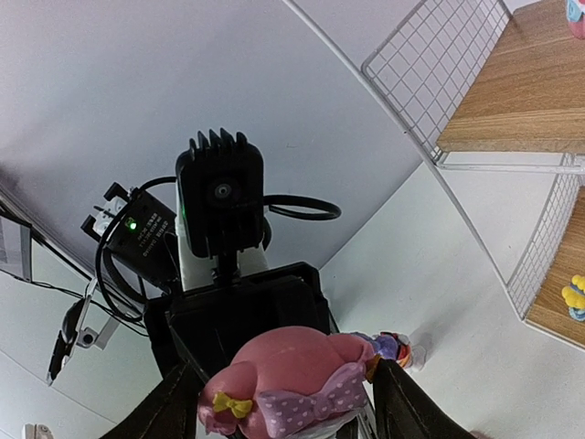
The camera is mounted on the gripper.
Rebuilding this photo as paper cutout layers, should the pink toy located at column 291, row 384 be placed in front of the bottom tier? Answer: Yes
Claim one: the pink toy sits left of the bottom tier. Claim two: the pink toy sits right of the bottom tier. Which claim is false, the second claim or the first claim? Answer: The second claim
In the camera image, which way should you not move to go from the bottom tier toward the pink toy, left or right? Answer: Right
Which would a lidar pulse from the camera bounce back from sooner: the pink toy or the bottom tier? Answer: The pink toy
